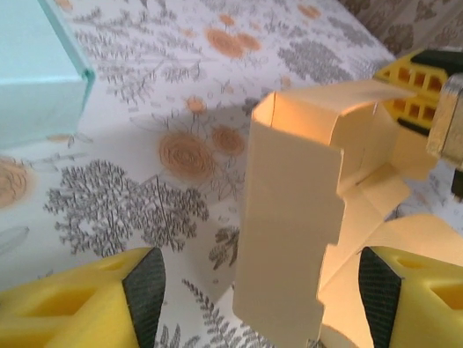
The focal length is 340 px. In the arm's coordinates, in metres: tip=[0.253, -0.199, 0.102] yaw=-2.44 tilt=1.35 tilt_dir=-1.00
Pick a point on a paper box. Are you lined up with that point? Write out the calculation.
Paper box: at (330, 158)
Spot straight below the gripper: below the image
Error right in the image: about 0.019 m
Error up in the image: about 0.038 m
Image right, in the arm's axes = (cos(yaw), sin(yaw)) = (cos(-2.44), sin(-2.44)) = (-0.764, -0.645)
Image up, in the arm's axes = (-sin(yaw), cos(yaw)) = (0.645, -0.764)
Move = error right * image right + error up * image up = 0.019 * (-0.764, -0.645) + 0.038 * (0.645, -0.764) = (0.010, -0.041) m
Goal = tip + move = (0.253, -0.199) + (0.010, -0.041) = (0.263, -0.240) m
Length of the move = sqrt(0.010^2 + (-0.041)^2) = 0.042 m
Lined up (within 0.02 m)? 0.042 >= 0.02, so no
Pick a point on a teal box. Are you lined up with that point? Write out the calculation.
Teal box: at (33, 77)
Spot straight below the gripper: below the image
Error right in the image: about -0.094 m
Error up in the image: about 0.086 m
Image right, in the arm's axes = (cos(yaw), sin(yaw)) = (cos(-2.44), sin(-2.44)) = (-0.764, -0.645)
Image up, in the arm's axes = (-sin(yaw), cos(yaw)) = (0.645, -0.764)
Move = error right * image right + error up * image up = -0.094 * (-0.764, -0.645) + 0.086 * (0.645, -0.764) = (0.127, -0.005) m
Goal = tip + move = (0.253, -0.199) + (0.127, -0.005) = (0.380, -0.204) m
Length of the move = sqrt(0.127^2 + (-0.005)^2) = 0.127 m
Lined up (within 0.02 m)? 0.127 >= 0.02, so no
